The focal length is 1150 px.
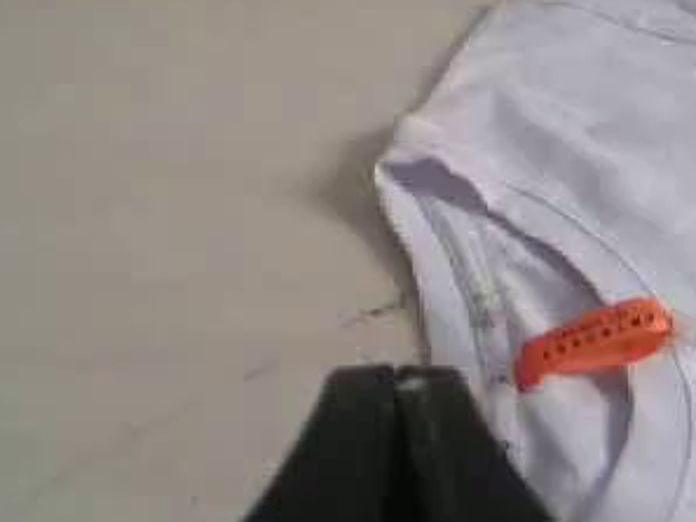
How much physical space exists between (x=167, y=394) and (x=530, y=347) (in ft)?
0.374

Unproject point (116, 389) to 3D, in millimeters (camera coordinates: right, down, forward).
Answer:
(-72, 40, 369)

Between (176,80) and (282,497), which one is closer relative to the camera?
(282,497)

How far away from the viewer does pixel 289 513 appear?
89 millimetres

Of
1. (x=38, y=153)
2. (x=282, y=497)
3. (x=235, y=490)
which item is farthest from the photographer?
(x=38, y=153)

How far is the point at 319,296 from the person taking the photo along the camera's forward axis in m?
0.398

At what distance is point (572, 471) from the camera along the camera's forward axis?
1.114 feet

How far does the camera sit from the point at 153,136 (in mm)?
471

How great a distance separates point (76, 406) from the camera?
36.4 centimetres

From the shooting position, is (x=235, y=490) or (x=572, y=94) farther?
(x=572, y=94)

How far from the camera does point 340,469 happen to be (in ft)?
0.312

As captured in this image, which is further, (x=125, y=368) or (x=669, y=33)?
(x=669, y=33)

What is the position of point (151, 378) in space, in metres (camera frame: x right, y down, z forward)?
(-0.062, 0.036, 0.372)

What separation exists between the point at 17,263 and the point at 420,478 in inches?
13.47

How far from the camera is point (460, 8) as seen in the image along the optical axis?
550 mm

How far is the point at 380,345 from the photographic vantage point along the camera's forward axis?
1.248ft

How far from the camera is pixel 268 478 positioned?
341 mm

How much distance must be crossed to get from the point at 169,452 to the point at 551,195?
0.176 m

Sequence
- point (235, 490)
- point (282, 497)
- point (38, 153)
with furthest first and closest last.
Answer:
point (38, 153) → point (235, 490) → point (282, 497)

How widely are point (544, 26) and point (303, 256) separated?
0.642ft

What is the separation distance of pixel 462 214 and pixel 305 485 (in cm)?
34.1

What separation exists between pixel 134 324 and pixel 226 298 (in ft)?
0.103

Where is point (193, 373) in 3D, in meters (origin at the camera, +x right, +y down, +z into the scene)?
(-0.049, 0.035, 0.373)
